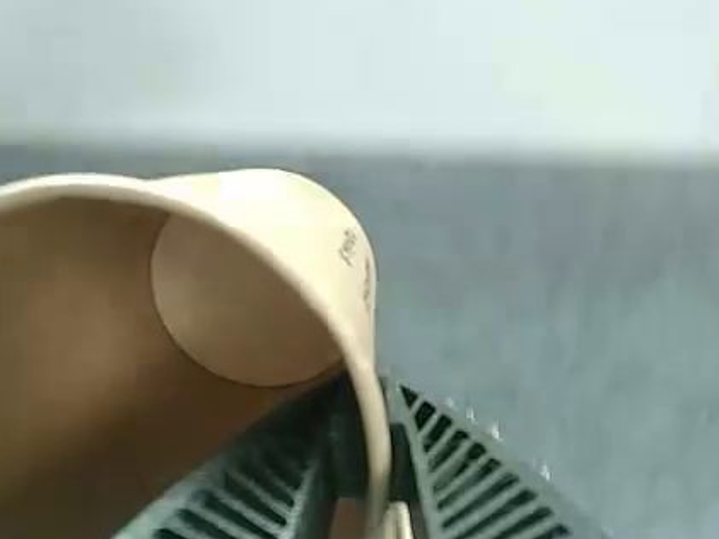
[INFO] viewer distance to the surface at (16, 526) (mm): 135
[INFO] distance camera to the surface at (67, 161) (mm): 483
[INFO] the surface at (292, 463) z-depth (mm): 110
[INFO] the surface at (188, 94) depth (mm): 450
[INFO] depth to the surface at (446, 58) (mm): 426
[INFO] the surface at (67, 161) to the surface at (16, 526) straight line (mm): 383
[INFO] the surface at (506, 319) observed depth (mm): 423
[INFO] depth to the surface at (520, 492) (mm): 99
